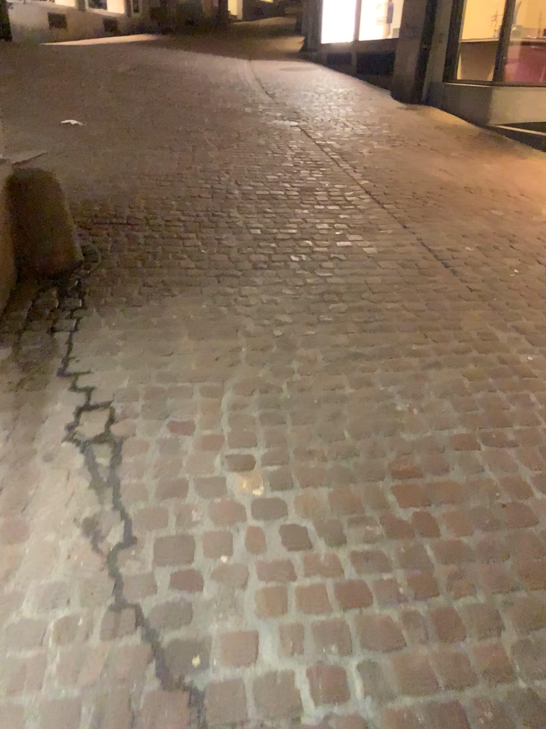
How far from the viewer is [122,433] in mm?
1956

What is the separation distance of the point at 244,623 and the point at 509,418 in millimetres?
1238

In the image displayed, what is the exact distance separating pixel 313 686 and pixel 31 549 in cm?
77

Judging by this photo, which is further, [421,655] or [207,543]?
[207,543]

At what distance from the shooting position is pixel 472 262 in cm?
348

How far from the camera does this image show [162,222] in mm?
3674

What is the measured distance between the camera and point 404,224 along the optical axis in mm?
3961

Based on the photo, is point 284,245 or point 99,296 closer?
point 99,296

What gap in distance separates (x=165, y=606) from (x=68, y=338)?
4.43 feet

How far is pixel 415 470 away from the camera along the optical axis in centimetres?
189

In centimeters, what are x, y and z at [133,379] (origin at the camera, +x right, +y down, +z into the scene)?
(-51, 8, 222)

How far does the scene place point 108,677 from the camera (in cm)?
126

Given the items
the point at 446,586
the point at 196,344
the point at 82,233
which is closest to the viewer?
the point at 446,586

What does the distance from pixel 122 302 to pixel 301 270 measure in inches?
38.3

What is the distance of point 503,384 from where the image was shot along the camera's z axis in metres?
2.34

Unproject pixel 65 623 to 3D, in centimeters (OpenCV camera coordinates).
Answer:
(-47, 60, 136)

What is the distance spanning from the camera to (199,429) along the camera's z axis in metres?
2.00

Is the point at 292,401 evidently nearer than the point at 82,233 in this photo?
Yes

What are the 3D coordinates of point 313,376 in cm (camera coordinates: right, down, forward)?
(16, 7, 232)

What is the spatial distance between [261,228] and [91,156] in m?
2.03

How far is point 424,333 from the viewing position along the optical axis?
8.80 ft

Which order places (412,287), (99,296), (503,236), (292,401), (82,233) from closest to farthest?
(292,401)
(99,296)
(412,287)
(82,233)
(503,236)

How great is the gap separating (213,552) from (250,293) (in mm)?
1588
